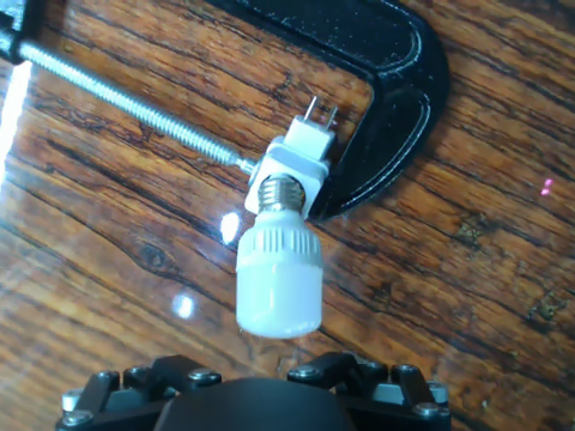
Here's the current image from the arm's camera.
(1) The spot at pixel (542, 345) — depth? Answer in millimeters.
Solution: It's 389 mm away.
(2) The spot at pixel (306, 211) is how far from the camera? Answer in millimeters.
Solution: Maybe 331 mm.
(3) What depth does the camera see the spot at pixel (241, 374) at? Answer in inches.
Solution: Maybe 17.9 in.
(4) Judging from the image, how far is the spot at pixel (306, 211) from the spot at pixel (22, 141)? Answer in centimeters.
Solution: About 23.0 cm apart.
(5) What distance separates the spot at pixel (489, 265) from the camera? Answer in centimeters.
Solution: Around 37.2 cm.
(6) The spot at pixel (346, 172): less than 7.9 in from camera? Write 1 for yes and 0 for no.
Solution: 0
